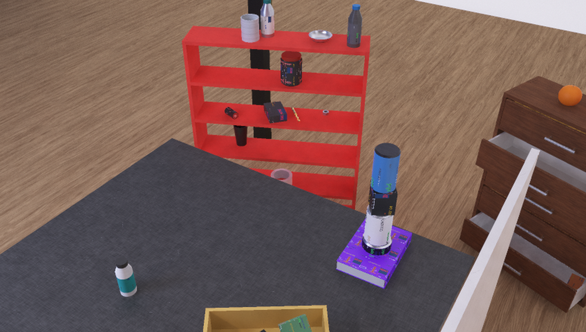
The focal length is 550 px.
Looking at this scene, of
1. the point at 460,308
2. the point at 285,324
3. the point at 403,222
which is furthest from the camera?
the point at 403,222

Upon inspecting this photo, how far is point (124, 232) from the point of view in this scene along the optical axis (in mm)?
1695

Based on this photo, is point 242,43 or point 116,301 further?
point 242,43

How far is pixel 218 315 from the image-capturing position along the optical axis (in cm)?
136.8

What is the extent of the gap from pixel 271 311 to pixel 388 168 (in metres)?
0.462

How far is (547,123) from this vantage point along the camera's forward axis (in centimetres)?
210.0

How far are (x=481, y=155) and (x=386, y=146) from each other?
102.4 cm

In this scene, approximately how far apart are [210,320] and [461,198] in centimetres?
184.9

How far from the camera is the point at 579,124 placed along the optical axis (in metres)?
2.025

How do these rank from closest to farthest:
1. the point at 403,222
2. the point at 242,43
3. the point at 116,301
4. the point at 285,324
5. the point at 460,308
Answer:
the point at 460,308, the point at 285,324, the point at 116,301, the point at 242,43, the point at 403,222

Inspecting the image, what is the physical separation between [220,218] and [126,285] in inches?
15.14

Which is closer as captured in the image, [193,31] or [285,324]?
[285,324]

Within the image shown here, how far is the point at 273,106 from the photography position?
7.995 ft

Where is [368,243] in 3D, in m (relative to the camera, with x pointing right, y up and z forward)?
(0.214, -0.220, 1.560)

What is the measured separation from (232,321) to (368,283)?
1.298 ft

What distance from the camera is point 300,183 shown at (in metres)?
2.635

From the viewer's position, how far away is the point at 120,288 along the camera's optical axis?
58.15 inches

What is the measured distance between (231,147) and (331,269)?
3.699ft

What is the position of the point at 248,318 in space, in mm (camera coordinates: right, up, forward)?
(-112, -382, 1380)

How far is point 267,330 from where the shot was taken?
55.03 inches

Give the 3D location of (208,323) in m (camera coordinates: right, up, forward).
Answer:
(-0.206, -0.382, 1.337)

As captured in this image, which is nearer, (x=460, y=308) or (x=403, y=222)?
(x=460, y=308)

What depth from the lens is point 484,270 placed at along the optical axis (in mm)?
1036
